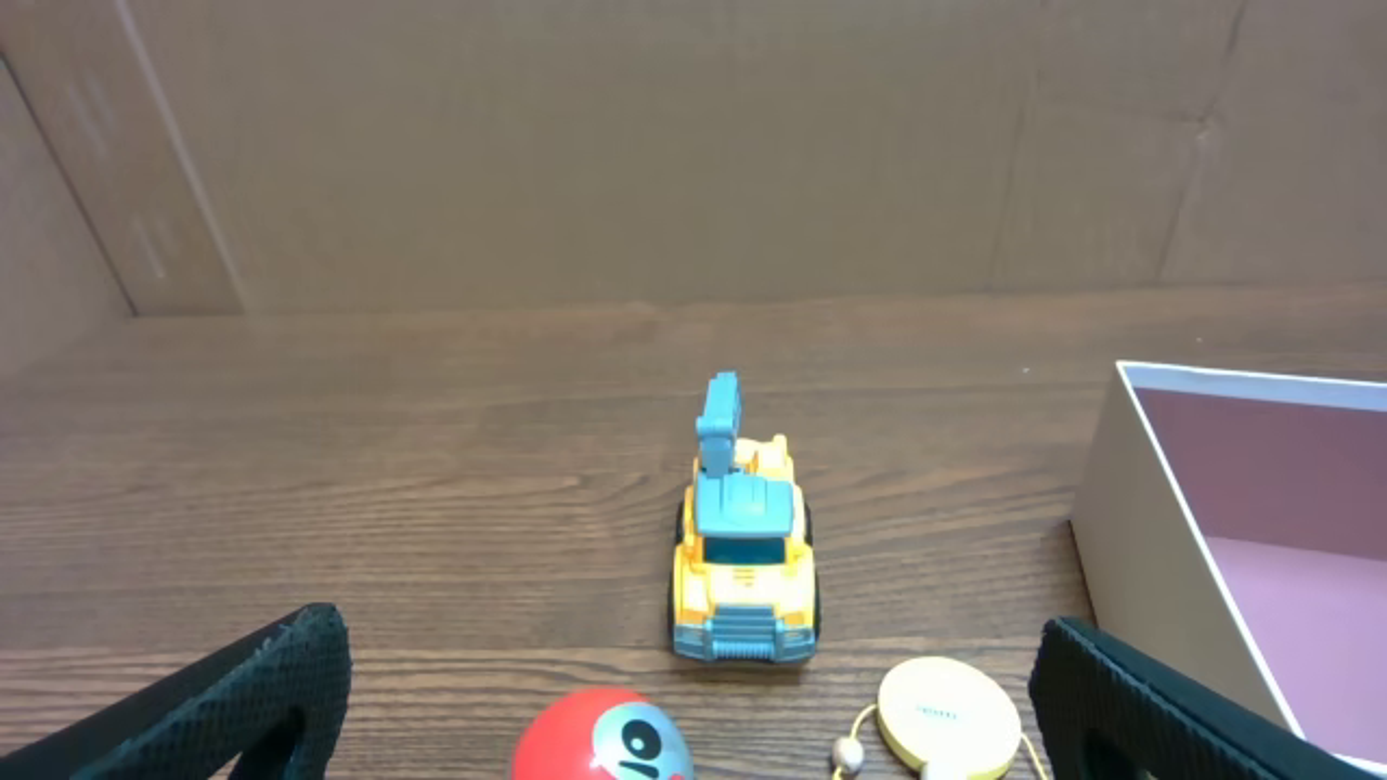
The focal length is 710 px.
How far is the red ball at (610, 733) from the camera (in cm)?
22.0
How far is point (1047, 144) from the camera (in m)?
0.547
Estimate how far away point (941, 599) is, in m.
0.319
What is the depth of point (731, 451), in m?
0.299
